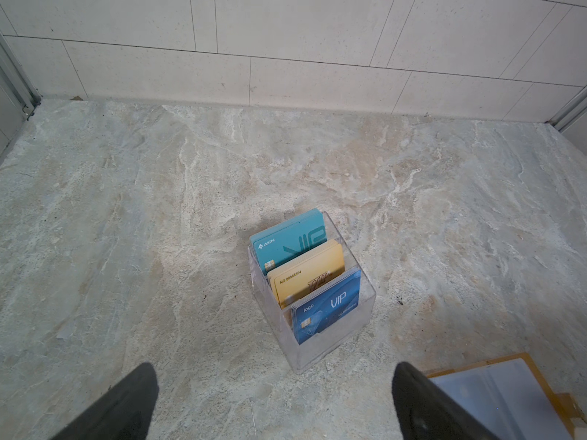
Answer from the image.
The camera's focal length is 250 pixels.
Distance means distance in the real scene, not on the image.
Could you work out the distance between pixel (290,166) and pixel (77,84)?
About 424 millimetres
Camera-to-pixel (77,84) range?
About 440 millimetres
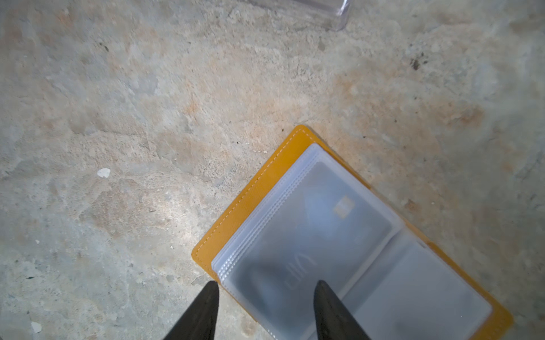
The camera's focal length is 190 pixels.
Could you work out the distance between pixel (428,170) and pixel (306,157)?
About 77 millimetres
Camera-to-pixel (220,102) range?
About 129 millimetres
